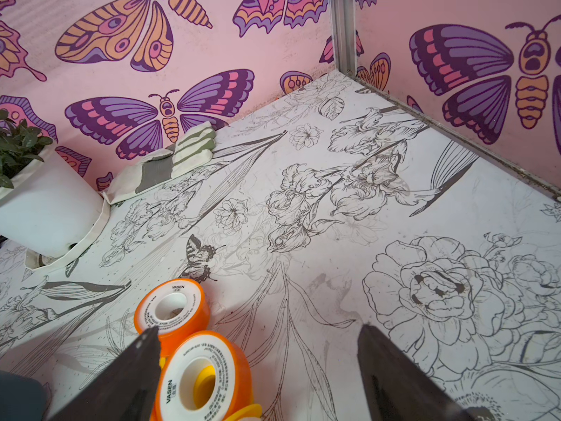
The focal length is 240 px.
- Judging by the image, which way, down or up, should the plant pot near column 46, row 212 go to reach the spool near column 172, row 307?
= down
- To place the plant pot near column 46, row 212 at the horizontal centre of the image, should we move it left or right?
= right
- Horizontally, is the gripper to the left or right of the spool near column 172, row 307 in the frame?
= right
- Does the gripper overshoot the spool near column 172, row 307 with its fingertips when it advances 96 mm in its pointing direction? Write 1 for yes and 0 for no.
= 0
